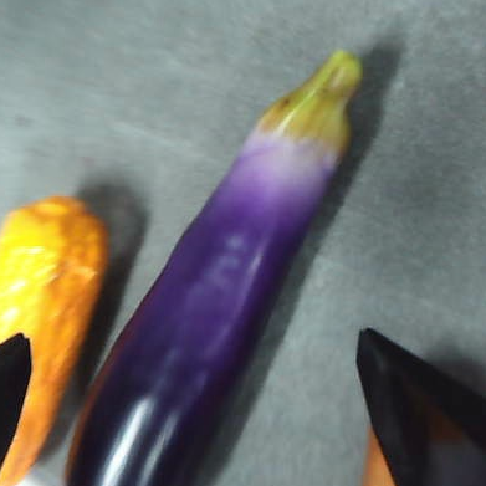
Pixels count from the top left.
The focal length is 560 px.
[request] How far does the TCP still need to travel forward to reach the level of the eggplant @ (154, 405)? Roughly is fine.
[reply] 2 inches
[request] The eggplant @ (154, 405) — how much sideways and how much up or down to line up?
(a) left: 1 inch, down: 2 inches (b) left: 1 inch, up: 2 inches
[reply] a
